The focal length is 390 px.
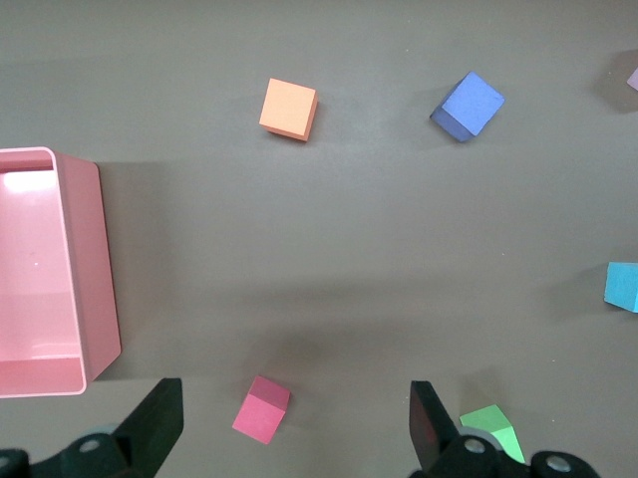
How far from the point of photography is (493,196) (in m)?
0.56

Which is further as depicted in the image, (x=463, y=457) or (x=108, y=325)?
(x=108, y=325)

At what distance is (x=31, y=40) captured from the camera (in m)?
0.55

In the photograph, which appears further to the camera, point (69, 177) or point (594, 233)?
point (594, 233)

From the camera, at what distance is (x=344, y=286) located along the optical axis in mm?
579

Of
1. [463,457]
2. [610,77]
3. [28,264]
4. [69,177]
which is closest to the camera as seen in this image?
[463,457]

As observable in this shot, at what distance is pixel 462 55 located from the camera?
21.16 inches

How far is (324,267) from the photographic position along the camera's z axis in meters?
0.58

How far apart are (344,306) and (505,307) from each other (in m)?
0.24

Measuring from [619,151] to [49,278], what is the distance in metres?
0.86

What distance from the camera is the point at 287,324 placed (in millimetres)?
587

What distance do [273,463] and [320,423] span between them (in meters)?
0.10

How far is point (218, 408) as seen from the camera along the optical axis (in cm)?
60.5

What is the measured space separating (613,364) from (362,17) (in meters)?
0.64

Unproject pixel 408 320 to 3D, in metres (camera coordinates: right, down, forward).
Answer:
(0.130, 0.116, 0.583)

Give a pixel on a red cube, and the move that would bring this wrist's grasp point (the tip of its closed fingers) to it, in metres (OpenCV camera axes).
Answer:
[261, 410], offset (-0.074, 0.173, 0.376)

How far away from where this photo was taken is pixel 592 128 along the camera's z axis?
0.55 metres

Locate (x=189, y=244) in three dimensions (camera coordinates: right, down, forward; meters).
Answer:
(-0.197, 0.002, 0.576)
